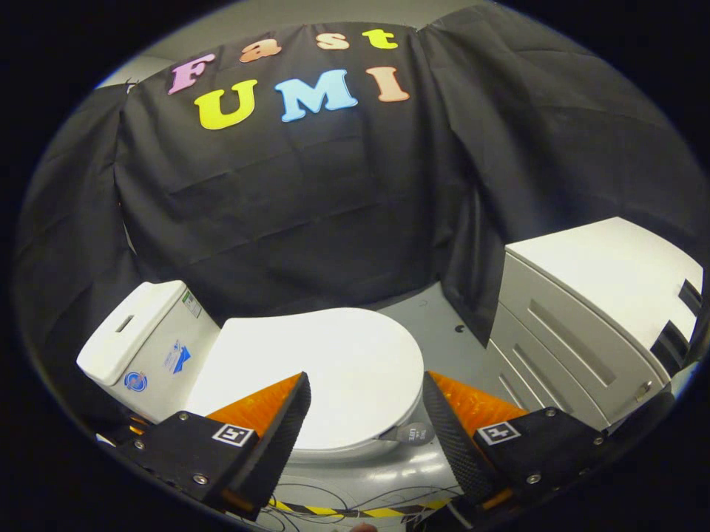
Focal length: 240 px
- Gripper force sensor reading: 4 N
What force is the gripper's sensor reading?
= The gripper force sensor reads 4 N.
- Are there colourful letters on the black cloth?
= Yes, there are.
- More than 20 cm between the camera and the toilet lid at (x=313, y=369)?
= yes
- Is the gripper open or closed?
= It is open.
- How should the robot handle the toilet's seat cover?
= Lift it gently by its front edge and lower it slowly so it doesn't slam.
